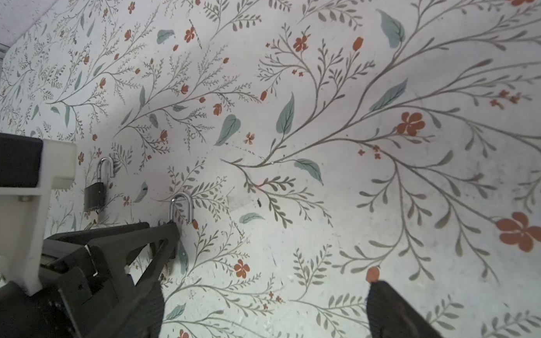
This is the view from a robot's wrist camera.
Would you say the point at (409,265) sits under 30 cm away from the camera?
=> Yes
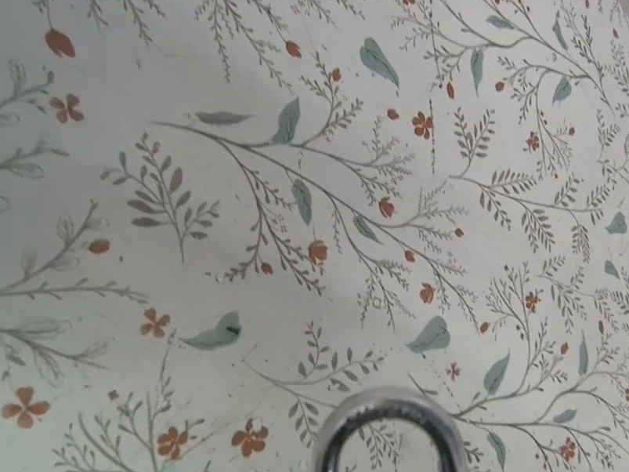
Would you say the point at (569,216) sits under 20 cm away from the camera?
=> No
